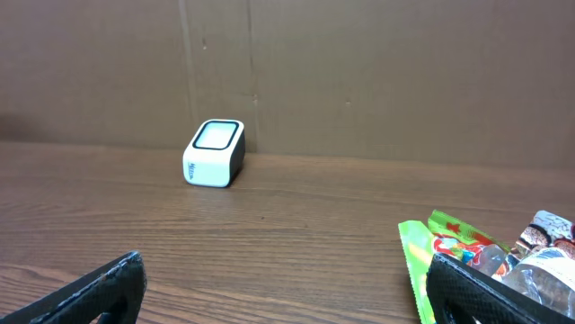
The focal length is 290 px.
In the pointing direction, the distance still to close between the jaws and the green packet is 0.184m.
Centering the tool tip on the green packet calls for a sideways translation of 0.178m to the right.
